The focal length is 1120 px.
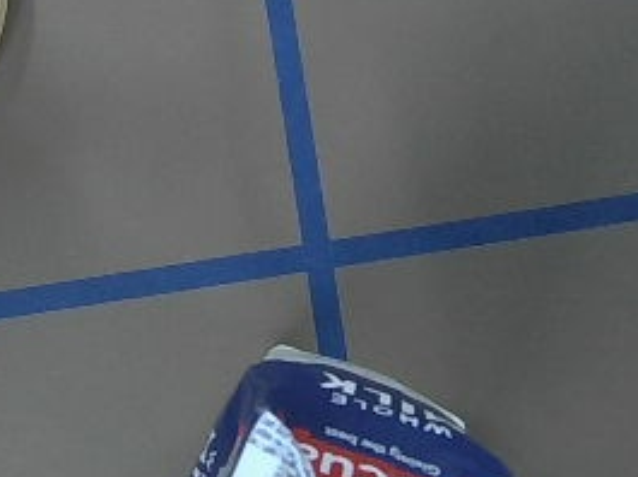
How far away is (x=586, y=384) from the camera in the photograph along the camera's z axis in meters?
0.404

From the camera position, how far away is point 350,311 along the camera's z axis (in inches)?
16.03

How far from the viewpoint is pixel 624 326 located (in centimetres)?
40.5

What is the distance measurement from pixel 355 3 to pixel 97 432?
0.603 ft

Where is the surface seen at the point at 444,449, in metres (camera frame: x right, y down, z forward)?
(0.028, 0.048, 0.259)

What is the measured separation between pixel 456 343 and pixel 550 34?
0.118 metres

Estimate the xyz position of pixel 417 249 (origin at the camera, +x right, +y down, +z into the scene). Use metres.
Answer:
(0.036, 0.004, 0.408)

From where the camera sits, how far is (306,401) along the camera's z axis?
261 millimetres

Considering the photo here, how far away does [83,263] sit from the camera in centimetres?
41.0

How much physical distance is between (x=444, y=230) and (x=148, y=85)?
122 millimetres

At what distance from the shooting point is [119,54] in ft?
1.363

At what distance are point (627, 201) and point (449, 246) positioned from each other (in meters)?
0.066

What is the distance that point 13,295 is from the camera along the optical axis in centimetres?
41.0

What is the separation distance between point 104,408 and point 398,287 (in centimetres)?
11.5

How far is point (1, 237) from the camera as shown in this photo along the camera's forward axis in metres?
0.411

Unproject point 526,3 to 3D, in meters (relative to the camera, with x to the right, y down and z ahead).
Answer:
(0.076, -0.087, 0.414)

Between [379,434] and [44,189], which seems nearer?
[379,434]

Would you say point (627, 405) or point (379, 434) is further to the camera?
point (627, 405)

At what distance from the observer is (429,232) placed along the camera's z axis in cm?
40.9
